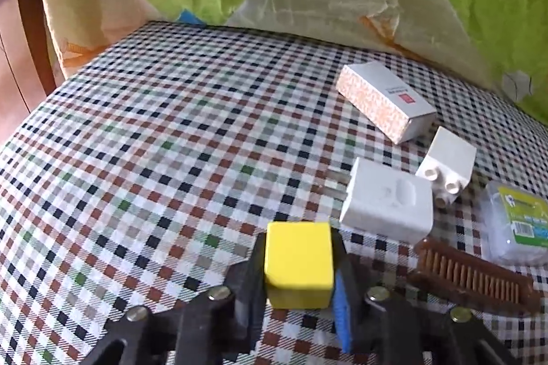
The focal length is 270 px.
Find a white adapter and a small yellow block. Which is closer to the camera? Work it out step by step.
White adapter: at (389, 202), depth ≈ 13.1 cm
Small yellow block: at (297, 252), depth ≈ 10.0 cm
Depths: 10.0 < 13.1
Answer: small yellow block
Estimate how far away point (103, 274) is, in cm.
10.1
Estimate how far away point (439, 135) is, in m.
0.16
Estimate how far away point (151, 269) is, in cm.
11.0
